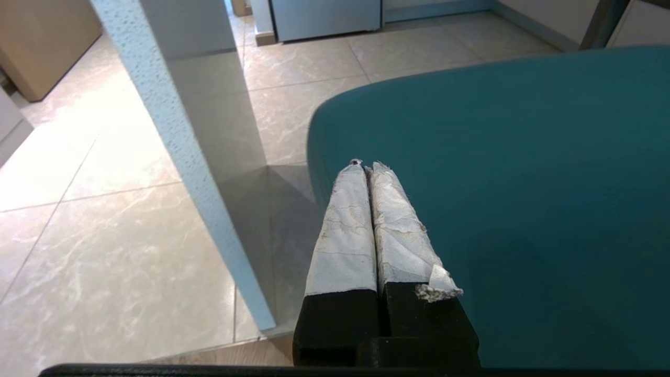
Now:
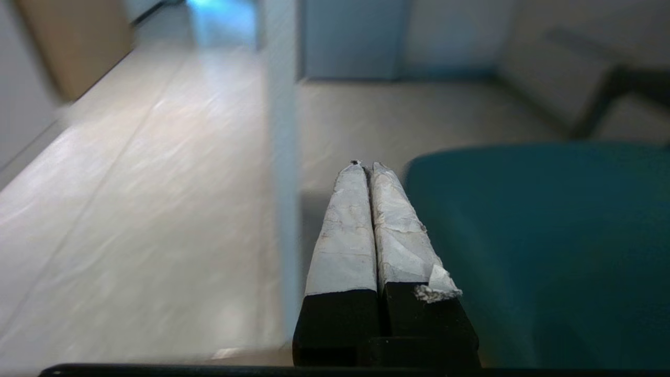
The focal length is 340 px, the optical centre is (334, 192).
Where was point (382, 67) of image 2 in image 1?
[363, 15]
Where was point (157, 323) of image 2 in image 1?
[127, 326]
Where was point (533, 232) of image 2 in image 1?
[460, 210]
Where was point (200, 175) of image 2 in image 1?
[170, 162]
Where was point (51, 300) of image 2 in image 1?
[20, 314]
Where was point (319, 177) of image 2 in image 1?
[296, 147]
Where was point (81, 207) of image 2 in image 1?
[49, 212]
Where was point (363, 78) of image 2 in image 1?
[343, 31]
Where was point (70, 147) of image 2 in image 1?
[38, 149]
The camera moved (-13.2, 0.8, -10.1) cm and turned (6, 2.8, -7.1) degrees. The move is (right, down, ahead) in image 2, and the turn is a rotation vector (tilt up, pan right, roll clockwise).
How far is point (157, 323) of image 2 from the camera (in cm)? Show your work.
Same point in image 1: (127, 326)
Lens distortion: small
Corrected for the turn = (127, 326) rotated by (-6, -2.8, 7.1) degrees = (75, 344)
Shift in x = 75 - 157 = -82 px
Pixels from centre = 75 - 334 = -259 px
Depth = (focal length * move right - pixels from centre * move ahead) / shift = (340 * (-13.2) - (-259) * (-10.1)) / (-82) = (-4488 - 2615.9) / (-82) = -7103.9 / (-82) = 86.6 cm
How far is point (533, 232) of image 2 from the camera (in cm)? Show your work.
Same point in image 1: (460, 210)
Lens distortion: small
Corrected for the turn = (460, 210) rotated by (-6, -2.8, 7.1) degrees = (438, 260)
Shift in x = 438 - 533 = -95 px
Pixels from centre = 438 - 334 = 104 px
Depth = (focal length * move right - pixels from centre * move ahead) / shift = (340 * (-13.2) - 104 * (-10.1)) / (-95) = (-4488 - (-1050.4)) / (-95) = -3437.6 / (-95) = 36.2 cm
